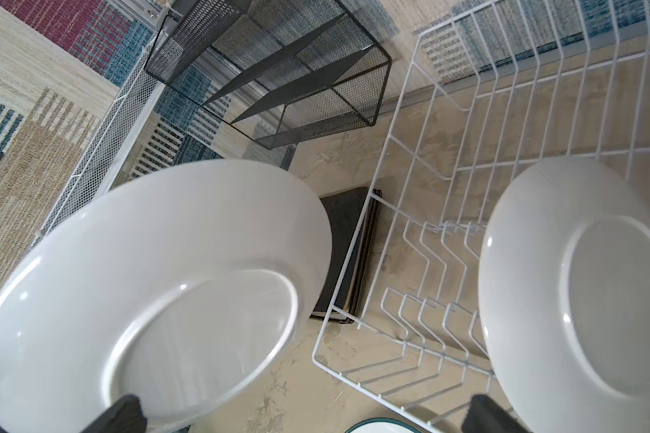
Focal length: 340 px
### What distance along the pointing axis separates the jaws from the round white plate at (149, 292) in centimetres? Just the number.
5.9

### Left of the end effector or right of it, where's the round white plate at (149, 292)?
left

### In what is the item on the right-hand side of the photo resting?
The white plate on the right is resting in a white wire rack.

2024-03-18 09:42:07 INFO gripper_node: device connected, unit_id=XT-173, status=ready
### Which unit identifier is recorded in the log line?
XT-173

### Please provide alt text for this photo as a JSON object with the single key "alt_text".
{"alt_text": "Two white dishes, one in a white wire rack, with a black mesh organiser and a patterned textile-like surface behind them."}

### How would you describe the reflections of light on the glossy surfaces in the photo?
Small, bright highlights are visible on the glossy white surfaces.

